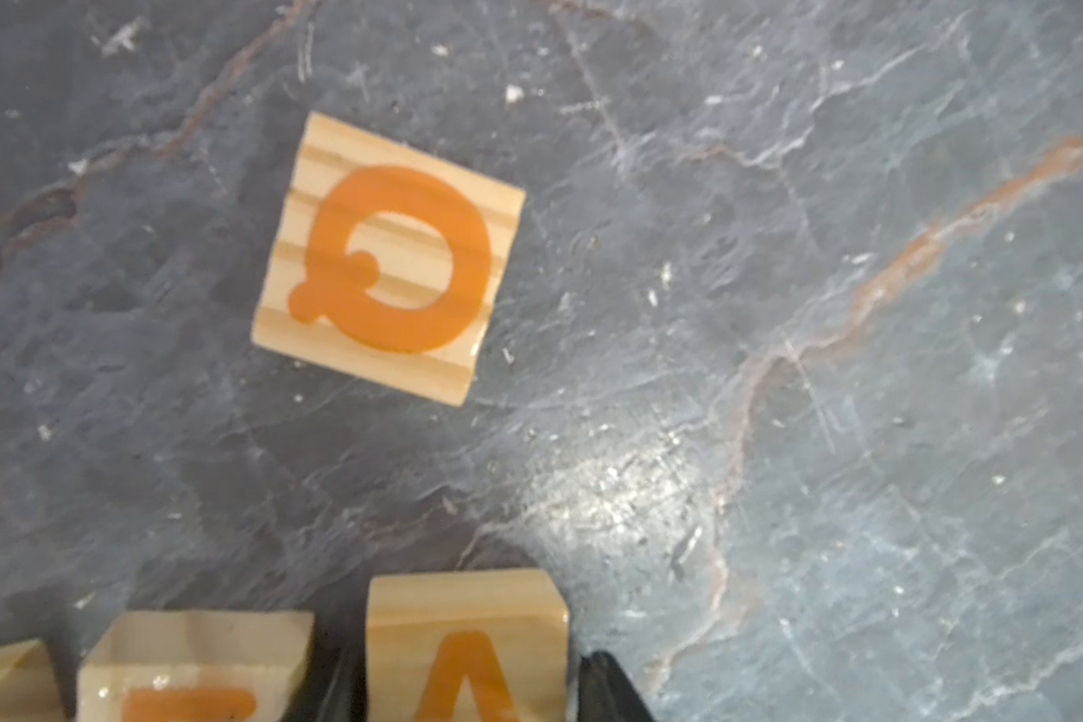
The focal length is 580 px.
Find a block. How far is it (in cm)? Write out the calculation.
Pixel: (465, 708)
Endpoints: (366, 694), (566, 694)
Size in the image = 566 − 366 = 200 px
Physical size ≈ 2.9 cm
Depth = focal length × physical size ÷ size in the image = 580 × 2.9 ÷ 200 = 8.4 cm
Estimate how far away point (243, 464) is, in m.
0.091
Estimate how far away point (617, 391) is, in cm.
9.8
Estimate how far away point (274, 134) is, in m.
0.086
